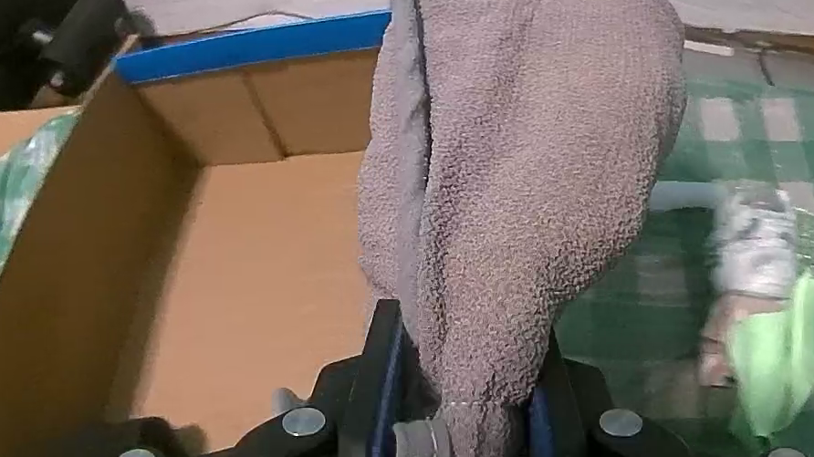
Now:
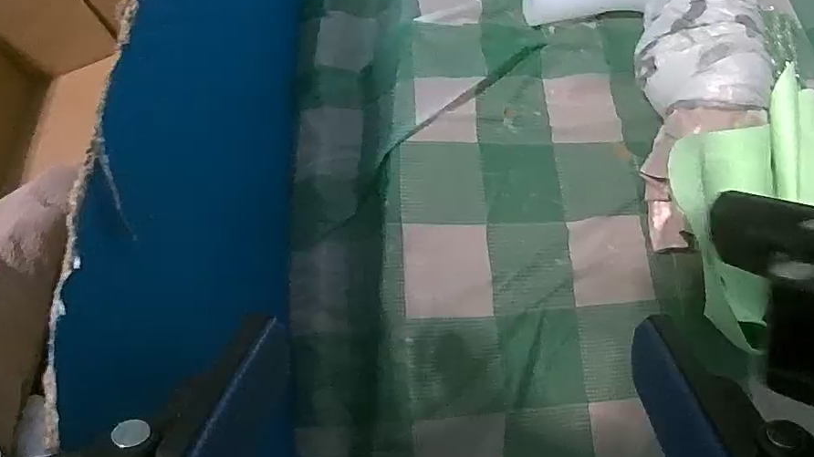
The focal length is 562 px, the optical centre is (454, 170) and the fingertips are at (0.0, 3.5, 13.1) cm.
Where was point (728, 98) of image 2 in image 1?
[766, 291]
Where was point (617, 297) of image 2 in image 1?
[673, 414]
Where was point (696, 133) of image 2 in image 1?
[742, 315]
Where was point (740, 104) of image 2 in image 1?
[772, 296]
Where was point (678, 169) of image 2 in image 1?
[732, 345]
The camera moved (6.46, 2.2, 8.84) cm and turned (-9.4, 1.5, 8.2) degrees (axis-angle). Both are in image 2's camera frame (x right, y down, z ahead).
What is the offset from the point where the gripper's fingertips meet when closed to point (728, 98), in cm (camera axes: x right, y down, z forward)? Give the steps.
Same point in image 1: (766, 291)
Lens distortion: too large to triangulate
Depth by eye ~ 17.5 cm
Right of the camera ~ 9.4 cm
Down from the camera ~ -2.5 cm
From the fingertips = (right, down, depth) - fingertips = (9.4, -2.5, 17.5) - (0.0, 3.5, 13.1) = (9.4, -6.0, 4.4) cm
Is that point where the fingertips would close? no
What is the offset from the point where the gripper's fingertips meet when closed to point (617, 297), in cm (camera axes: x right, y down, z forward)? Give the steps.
Same point in image 1: (673, 414)
Lens distortion: too large to triangulate
Depth by eye ~ 19.1 cm
Right of the camera ~ 5.8 cm
Down from the camera ~ 4.5 cm
From the fingertips = (right, down, depth) - fingertips = (5.8, 4.5, 19.1) - (0.0, 3.5, 13.1) = (5.8, 1.0, 6.0) cm
Is that point where the fingertips would close? no
